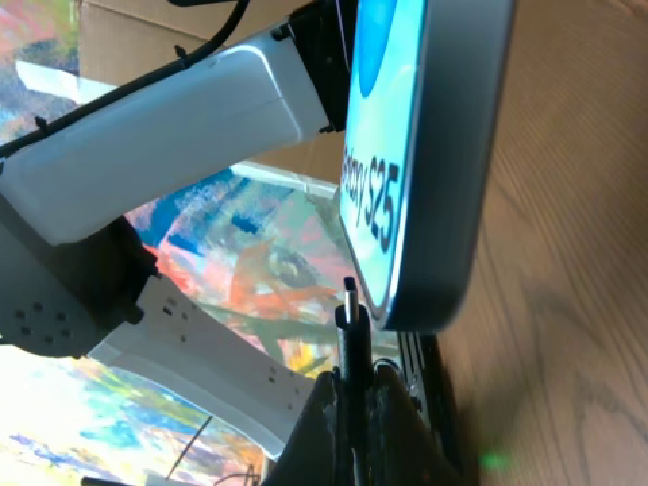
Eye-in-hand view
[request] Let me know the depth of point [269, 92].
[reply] 226 millimeters
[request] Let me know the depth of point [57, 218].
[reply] 271 millimeters
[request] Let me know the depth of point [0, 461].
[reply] 1742 millimeters
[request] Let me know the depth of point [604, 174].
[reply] 336 millimeters
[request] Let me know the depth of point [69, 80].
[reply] 792 millimeters
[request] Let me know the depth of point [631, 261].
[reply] 292 millimeters
